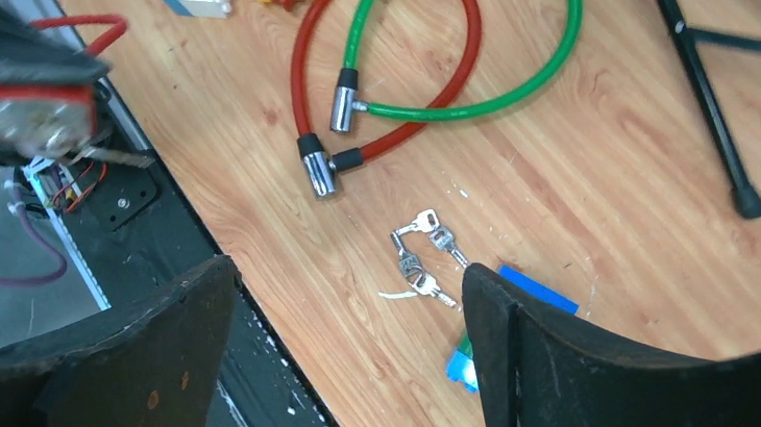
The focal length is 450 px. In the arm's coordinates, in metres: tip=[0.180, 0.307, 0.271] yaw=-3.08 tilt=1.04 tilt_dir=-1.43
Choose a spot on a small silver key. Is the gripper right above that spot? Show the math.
Small silver key: pixel (423, 283)
Going straight down, the gripper lands at: (404, 276)
Offset right in the picture ≈ 0.017 m
Offset up in the picture ≈ -0.006 m
Picture right, in the arm's axes = (cos(yaw), sin(yaw)) = (cos(-3.08), sin(-3.08)) = (-0.998, -0.062)
Picture up, in the arm's axes = (-sin(yaw), cos(yaw)) = (0.062, -0.998)
Move = offset right × picture right + offset up × picture up = 0.017 × (-0.998, -0.062) + (-0.006) × (0.062, -0.998) = (-0.017, 0.005) m
Goal = tip + move = (0.180, 0.307) + (-0.017, 0.005) = (0.163, 0.312) m
Length of the move = √((-0.017)² + 0.005²) = 0.018 m
Lined up (within 0.02 m)? 0.018 < 0.02, so yes
